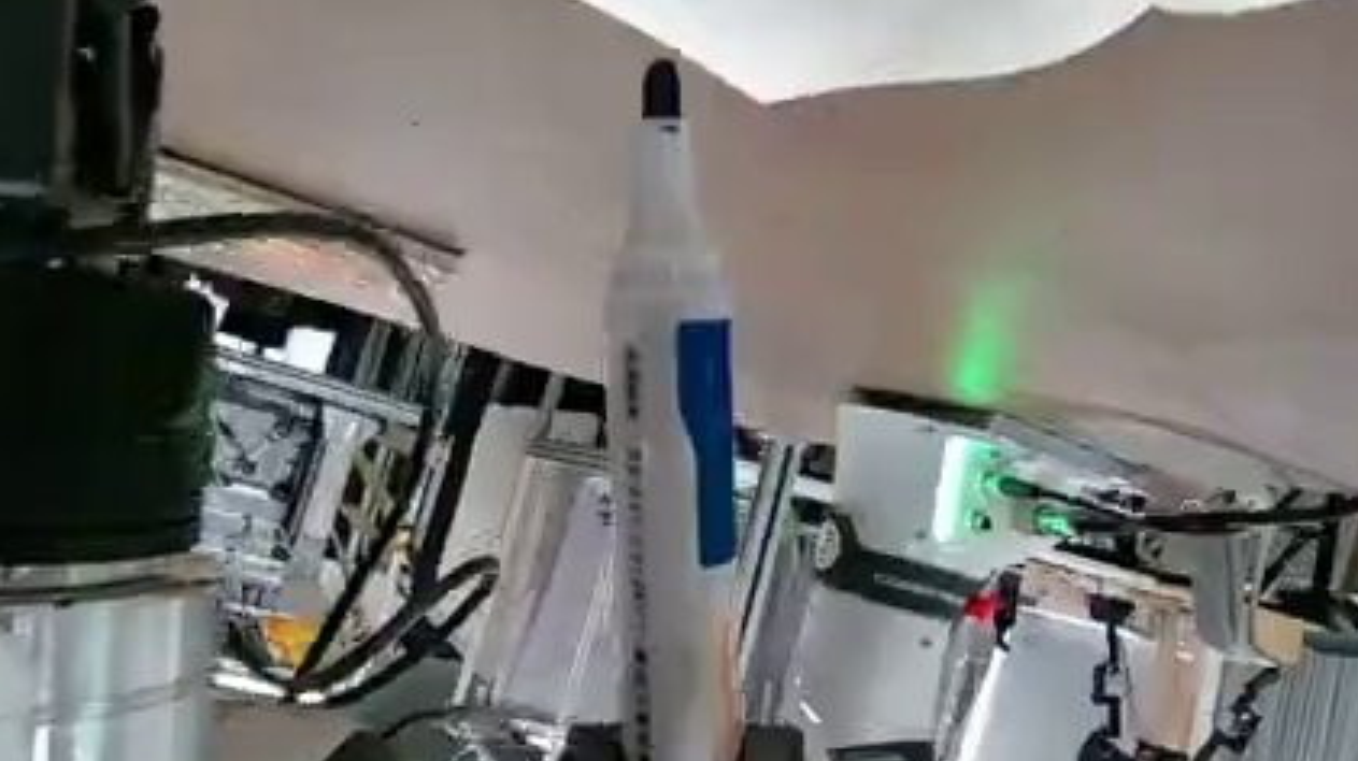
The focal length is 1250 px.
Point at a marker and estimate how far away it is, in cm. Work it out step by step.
Location: (669, 301)
Edge pixels: (624, 585), (730, 581)
Span in the image = √((730 − 624)² + (585 − 581)²) = 106 px
Real span ≈ 1.1 cm
Depth = focal length × real span / span in the image = 1250 × 1.1 / 106 = 13.0 cm
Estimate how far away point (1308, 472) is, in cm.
75.8
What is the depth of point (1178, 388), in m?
0.63
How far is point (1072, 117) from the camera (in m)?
0.33
